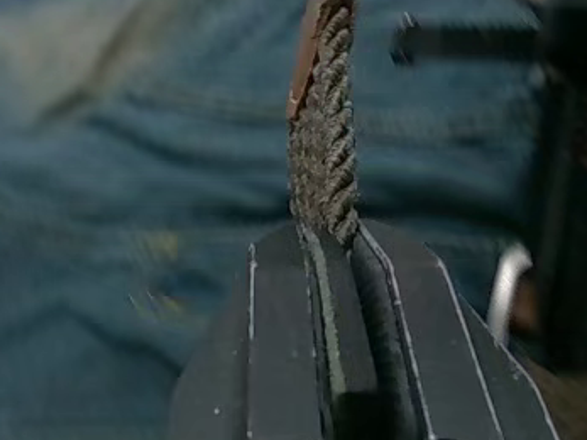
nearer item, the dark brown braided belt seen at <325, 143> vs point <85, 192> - the dark brown braided belt seen at <325, 143>
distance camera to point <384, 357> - 67 mm
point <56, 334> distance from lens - 245 mm
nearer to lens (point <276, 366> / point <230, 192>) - point <276, 366>
